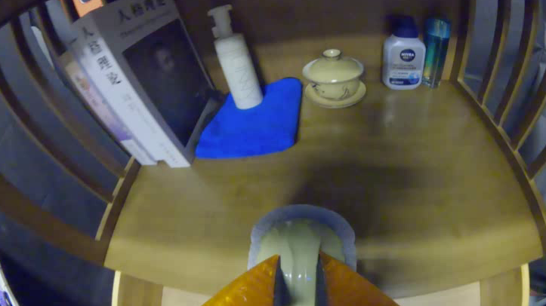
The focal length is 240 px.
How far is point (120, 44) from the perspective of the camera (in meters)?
0.18

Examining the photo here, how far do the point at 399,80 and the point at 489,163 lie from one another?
187 mm

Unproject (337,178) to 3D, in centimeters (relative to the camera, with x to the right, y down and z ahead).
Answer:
(6.7, 3.0, 24.6)

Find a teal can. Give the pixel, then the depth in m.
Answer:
(436, 50), 0.260 m

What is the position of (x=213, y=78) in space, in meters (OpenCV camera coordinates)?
(-0.101, -0.142, 0.378)

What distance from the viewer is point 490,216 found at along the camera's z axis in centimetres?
15.9

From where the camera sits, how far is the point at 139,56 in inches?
8.41

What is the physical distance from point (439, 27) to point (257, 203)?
0.35m

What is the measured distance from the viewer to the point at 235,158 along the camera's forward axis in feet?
0.99

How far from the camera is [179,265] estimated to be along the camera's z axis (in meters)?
0.21

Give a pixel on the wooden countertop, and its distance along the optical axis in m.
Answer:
[416,188], 0.211 m

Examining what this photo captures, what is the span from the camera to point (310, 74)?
29.8cm

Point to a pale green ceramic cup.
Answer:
(301, 234)

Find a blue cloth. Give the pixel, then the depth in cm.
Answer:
(257,123), 31.5 cm

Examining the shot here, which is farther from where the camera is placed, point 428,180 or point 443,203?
point 428,180

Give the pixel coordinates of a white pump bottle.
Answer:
(236, 67)

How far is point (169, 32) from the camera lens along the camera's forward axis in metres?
0.26

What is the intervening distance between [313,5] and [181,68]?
0.20m

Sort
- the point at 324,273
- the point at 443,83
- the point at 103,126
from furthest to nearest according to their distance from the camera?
the point at 443,83 > the point at 103,126 > the point at 324,273

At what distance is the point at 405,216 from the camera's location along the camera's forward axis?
194 mm

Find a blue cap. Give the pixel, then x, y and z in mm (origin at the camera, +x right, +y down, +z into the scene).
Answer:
[405, 28], at (165, -191, 240)

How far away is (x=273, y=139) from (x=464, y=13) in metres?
0.34

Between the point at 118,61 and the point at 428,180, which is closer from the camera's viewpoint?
the point at 118,61
